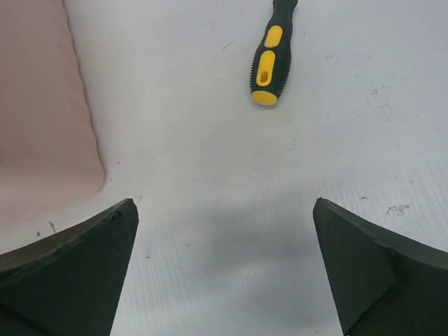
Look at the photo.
Would the bin at 29,111 have to move rightward in the picture to reach its centre?
(a) no
(b) yes
b
Where would the bin at 29,111 land, top or bottom, once the image is given a quarter-turn counterclockwise?
(a) top
(b) bottom
b
